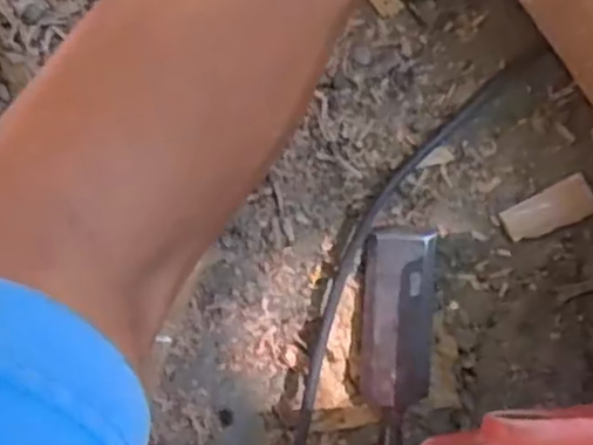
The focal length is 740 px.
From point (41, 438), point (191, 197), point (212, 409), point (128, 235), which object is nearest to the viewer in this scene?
point (41, 438)

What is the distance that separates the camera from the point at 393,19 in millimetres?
422

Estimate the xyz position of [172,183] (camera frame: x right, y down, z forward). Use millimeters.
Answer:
(-31, -10, 180)

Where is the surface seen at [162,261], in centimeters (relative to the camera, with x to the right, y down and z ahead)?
(-3.5, 1.0, 18.6)

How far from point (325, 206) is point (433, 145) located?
6.7cm

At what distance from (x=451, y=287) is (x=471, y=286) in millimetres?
11

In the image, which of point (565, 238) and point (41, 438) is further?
point (565, 238)

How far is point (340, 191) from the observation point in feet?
1.391

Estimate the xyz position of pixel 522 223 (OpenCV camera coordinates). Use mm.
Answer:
(125, 1, 431)

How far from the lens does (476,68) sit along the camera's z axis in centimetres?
42.6

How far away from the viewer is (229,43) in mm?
194

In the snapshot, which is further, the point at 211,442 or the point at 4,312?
the point at 211,442

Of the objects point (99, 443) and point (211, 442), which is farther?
point (211, 442)

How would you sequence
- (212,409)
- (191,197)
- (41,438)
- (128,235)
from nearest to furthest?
(41,438)
(128,235)
(191,197)
(212,409)

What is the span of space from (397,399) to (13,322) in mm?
310

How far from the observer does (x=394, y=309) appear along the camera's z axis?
0.417m

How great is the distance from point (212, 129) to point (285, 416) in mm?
278

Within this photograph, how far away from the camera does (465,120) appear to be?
0.426 meters

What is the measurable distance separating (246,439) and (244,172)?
0.262 metres

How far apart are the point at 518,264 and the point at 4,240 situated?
342 mm

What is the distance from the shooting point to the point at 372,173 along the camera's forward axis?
0.425 meters

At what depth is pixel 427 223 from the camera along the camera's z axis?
42.6 centimetres

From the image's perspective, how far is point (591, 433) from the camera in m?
0.257
